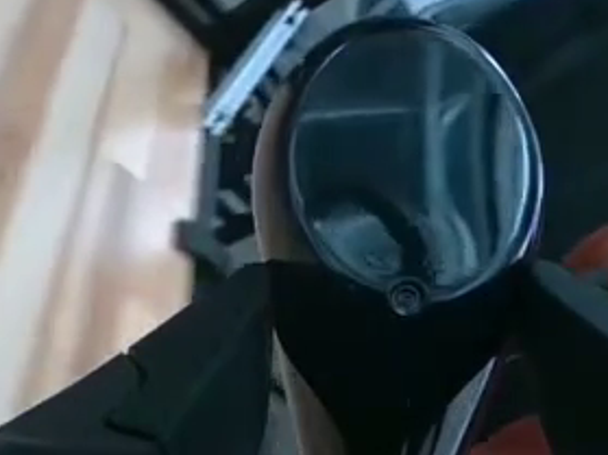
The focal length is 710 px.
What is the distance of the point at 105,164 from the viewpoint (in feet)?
1.610

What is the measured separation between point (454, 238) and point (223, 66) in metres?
0.630

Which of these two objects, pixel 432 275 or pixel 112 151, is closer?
pixel 432 275

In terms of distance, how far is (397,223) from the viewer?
0.104m

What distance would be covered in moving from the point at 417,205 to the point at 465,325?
0.019 m

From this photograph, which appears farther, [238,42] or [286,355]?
[238,42]

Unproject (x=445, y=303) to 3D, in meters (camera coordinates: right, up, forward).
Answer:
(0.020, -0.011, 0.101)

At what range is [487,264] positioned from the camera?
0.335ft

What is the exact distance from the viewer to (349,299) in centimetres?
10.1

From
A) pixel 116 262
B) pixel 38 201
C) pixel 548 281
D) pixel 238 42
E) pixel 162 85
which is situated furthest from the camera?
pixel 238 42

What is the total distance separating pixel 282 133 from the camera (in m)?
0.108

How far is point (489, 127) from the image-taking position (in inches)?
4.24

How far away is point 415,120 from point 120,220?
1.300 feet

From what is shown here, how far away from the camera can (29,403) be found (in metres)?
0.356

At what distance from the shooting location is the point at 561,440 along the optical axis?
0.299 feet

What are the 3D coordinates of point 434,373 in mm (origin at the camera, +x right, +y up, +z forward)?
(19, -21, 102)

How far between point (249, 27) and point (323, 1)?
0.255ft

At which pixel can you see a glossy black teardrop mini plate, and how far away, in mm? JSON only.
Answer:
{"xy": [408, 173], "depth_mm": 106}
